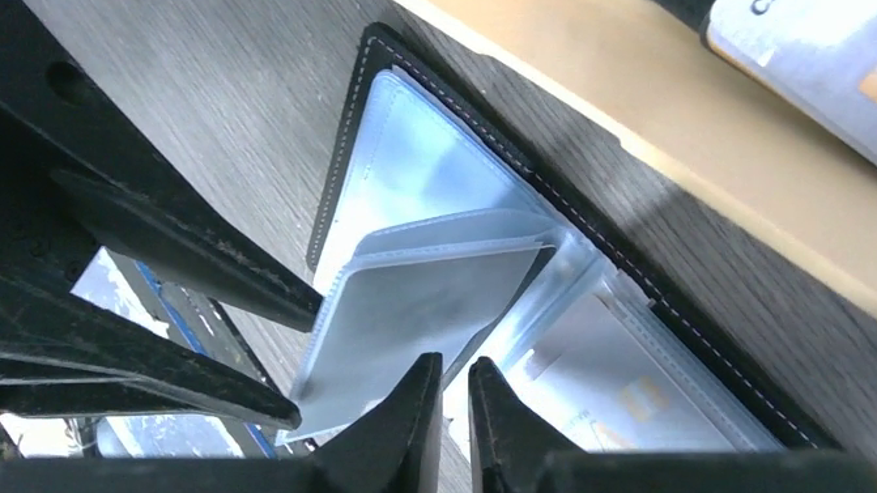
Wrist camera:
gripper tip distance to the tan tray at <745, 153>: 3.6 in
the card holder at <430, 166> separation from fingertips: 2.1 in
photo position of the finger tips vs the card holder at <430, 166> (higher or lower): lower
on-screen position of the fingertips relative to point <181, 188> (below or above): below
